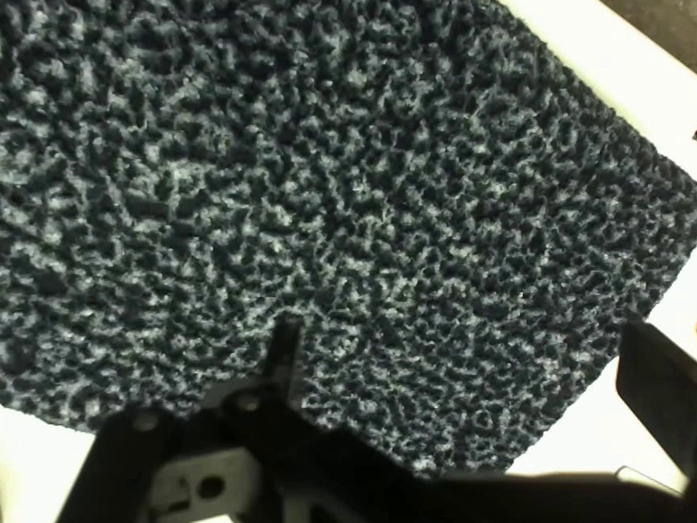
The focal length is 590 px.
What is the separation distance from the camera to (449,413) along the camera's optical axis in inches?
14.56

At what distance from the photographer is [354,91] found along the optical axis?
0.28m

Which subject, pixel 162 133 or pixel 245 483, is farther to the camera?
pixel 162 133

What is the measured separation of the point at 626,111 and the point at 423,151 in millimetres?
186

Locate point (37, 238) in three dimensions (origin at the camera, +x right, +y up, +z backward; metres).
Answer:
(-0.143, 0.010, -0.271)

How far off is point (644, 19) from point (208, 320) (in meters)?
1.27

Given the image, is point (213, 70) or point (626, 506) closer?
point (626, 506)

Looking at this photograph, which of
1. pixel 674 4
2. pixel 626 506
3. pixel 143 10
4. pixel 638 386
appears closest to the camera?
pixel 626 506

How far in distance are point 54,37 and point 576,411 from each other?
0.41 meters

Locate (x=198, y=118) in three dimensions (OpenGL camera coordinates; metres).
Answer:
(-0.068, 0.065, -0.267)

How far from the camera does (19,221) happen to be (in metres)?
0.27

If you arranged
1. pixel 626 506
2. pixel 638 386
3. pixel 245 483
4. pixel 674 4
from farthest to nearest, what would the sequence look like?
pixel 674 4 → pixel 638 386 → pixel 245 483 → pixel 626 506

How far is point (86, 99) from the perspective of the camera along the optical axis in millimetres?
256

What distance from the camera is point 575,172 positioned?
31.8cm

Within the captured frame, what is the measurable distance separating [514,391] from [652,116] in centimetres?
21.2

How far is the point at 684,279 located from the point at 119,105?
419mm

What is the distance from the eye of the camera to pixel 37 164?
0.26m

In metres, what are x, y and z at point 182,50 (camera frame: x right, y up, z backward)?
(-0.073, 0.093, -0.259)

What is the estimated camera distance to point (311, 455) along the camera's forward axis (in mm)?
92

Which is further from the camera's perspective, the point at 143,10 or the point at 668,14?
the point at 668,14

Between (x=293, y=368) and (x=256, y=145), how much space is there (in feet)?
0.54

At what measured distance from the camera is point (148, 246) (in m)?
0.28

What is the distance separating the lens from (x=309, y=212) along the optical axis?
291 mm
